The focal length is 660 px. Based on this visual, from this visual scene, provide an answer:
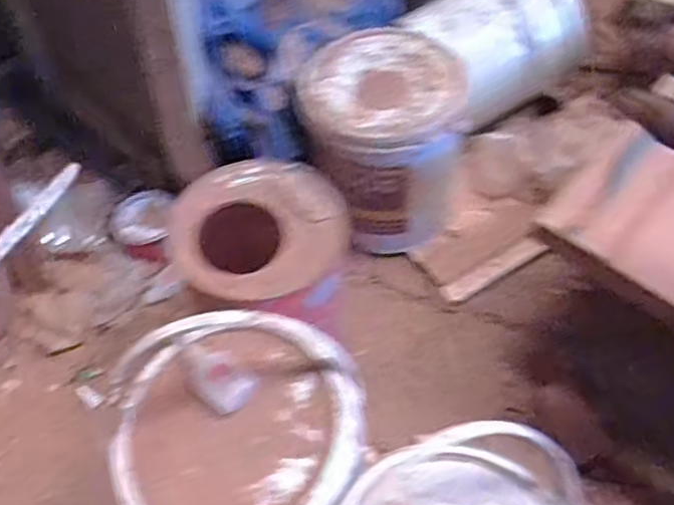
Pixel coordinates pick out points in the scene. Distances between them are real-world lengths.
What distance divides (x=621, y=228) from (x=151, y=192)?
1.757ft

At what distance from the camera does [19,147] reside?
0.91 meters

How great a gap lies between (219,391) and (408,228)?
0.36m

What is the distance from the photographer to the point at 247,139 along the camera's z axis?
70.3 centimetres

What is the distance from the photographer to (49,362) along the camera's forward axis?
2.461 feet

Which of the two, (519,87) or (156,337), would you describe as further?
(519,87)

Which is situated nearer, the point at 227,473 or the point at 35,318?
the point at 227,473

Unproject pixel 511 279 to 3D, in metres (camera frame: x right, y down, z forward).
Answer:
(0.207, 0.033, 0.790)

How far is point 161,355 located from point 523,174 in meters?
0.53

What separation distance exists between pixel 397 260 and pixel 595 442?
0.987 feet

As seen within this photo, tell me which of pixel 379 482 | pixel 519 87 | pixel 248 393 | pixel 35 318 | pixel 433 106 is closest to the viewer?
pixel 379 482

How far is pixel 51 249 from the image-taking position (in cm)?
79.1

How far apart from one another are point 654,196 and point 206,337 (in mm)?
386

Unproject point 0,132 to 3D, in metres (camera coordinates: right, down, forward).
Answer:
(-0.455, -0.162, 0.890)

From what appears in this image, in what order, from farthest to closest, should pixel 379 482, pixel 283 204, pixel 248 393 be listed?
pixel 283 204, pixel 248 393, pixel 379 482

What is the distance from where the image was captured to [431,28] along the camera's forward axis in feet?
2.80

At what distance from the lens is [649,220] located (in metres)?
0.56

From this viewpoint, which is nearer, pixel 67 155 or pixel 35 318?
pixel 35 318

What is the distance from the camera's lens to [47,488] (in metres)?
0.67

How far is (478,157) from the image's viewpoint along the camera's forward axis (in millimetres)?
855

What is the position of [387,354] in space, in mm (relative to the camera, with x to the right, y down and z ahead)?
(58, 119, 764)

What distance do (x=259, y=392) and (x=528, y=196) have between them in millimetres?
502

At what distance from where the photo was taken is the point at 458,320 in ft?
2.57
